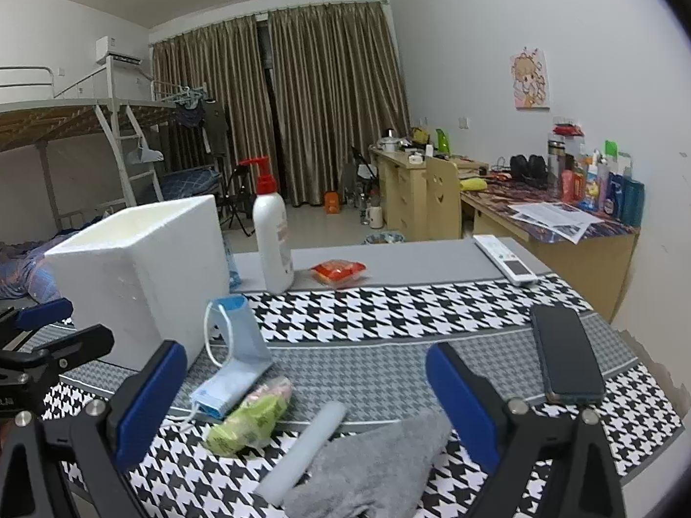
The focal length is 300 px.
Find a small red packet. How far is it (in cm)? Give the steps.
Location: (333, 272)
Opposite edges: (312, 273), (360, 273)
Size in the image = 360 - 312 = 48 px
Physical size: about 7.4 cm
Distance = focal length * physical size / size in the image = 300 * 7.4 / 48 = 46.2 cm
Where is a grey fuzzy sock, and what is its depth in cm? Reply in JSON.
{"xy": [377, 471], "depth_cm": 16.4}
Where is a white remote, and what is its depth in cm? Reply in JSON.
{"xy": [518, 272], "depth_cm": 37.1}
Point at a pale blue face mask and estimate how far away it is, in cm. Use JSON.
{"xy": [249, 356], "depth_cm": 29.3}
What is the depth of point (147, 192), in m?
3.057
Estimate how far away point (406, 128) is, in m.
3.340
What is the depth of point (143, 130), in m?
3.256
